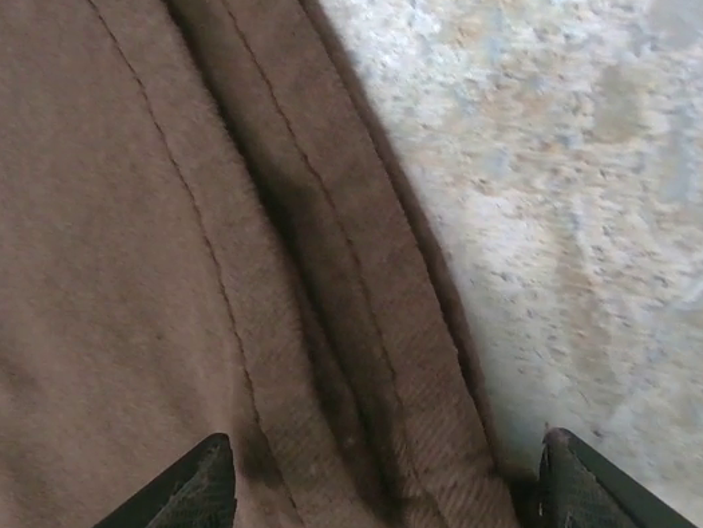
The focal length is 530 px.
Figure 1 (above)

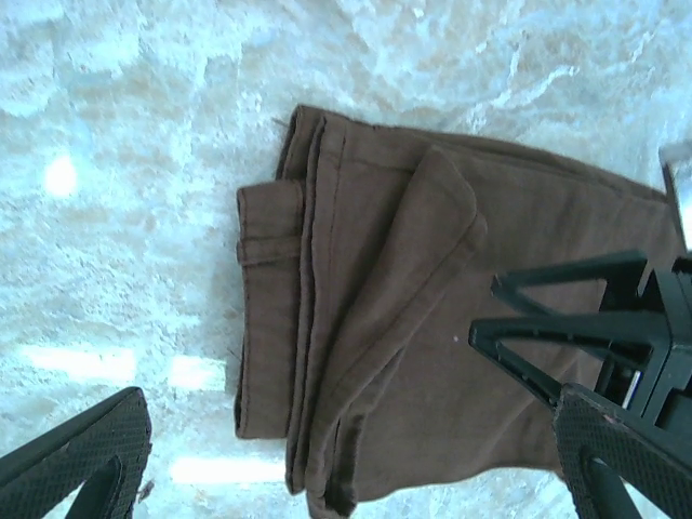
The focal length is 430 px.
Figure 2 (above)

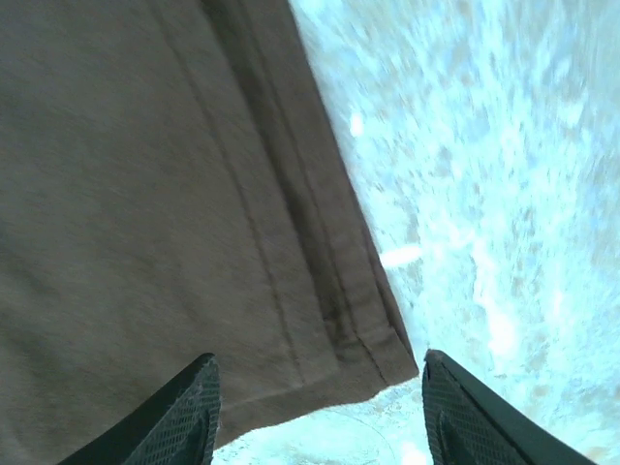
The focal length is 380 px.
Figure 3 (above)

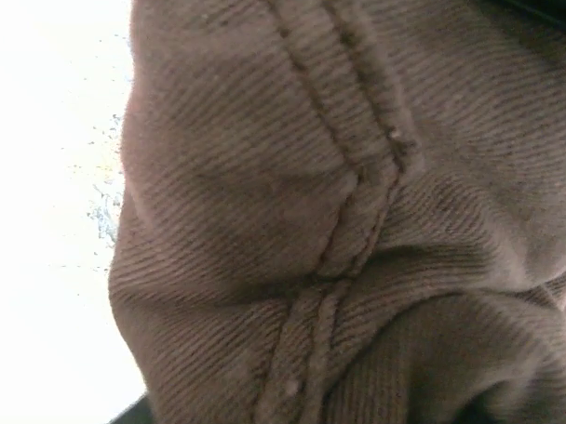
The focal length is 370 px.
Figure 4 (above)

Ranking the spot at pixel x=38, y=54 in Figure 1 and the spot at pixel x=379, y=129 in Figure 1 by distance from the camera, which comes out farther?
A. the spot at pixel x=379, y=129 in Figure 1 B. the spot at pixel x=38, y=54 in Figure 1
B
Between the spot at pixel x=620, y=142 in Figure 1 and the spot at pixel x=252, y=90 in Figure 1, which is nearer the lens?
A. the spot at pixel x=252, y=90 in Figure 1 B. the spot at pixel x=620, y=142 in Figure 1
B
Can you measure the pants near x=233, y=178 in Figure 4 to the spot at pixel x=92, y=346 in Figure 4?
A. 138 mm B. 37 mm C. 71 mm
C
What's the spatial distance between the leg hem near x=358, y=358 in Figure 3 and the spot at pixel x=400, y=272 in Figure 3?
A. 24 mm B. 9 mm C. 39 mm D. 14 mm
C
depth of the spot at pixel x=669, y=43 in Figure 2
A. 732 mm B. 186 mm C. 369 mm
C
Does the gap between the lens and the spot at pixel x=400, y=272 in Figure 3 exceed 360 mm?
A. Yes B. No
B
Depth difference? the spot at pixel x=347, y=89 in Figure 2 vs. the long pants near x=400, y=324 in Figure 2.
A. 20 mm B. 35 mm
B
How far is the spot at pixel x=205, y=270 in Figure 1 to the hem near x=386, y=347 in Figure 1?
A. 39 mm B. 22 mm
A
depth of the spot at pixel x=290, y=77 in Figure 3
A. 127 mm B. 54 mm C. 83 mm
A
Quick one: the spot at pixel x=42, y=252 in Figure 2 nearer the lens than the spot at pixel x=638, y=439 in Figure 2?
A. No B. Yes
A
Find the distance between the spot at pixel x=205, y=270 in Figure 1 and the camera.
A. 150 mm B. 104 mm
B
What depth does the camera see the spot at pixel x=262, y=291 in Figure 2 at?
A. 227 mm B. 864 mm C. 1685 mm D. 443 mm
A
